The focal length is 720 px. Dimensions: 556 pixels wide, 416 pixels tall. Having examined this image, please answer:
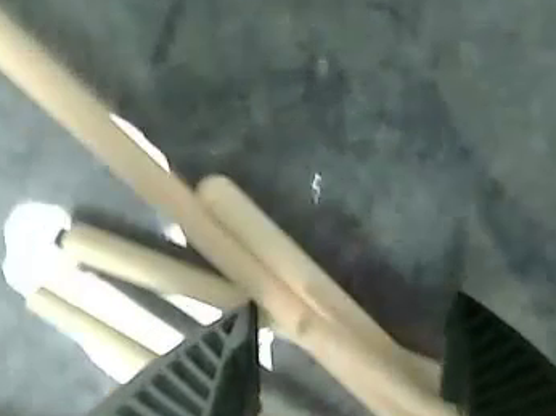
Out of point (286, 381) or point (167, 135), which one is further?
point (286, 381)

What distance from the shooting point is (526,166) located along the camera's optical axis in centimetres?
11.4

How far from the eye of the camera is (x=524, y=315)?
0.416 ft

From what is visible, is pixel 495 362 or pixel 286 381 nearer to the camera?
pixel 495 362

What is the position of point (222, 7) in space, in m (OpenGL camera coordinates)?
(-0.008, 0.029, -0.103)

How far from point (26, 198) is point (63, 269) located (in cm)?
1.4

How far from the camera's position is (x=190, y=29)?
10.5 centimetres

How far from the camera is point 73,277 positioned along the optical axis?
0.124 m

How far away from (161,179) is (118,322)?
0.101ft

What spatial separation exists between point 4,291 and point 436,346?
7.6cm

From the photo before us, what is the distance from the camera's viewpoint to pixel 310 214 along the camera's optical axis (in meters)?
0.118

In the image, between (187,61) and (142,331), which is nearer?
(187,61)

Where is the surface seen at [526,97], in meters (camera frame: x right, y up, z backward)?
(0.038, 0.017, -0.109)

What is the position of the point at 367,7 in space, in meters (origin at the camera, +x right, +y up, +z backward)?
(0.013, 0.029, -0.103)

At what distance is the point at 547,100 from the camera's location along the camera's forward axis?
0.357 ft

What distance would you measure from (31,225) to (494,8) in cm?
7.9

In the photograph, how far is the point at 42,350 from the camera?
0.131 meters

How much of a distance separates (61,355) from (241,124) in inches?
2.17

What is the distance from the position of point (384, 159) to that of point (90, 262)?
0.051 m

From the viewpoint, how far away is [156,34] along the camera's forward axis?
105mm

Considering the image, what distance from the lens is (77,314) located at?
12.7cm
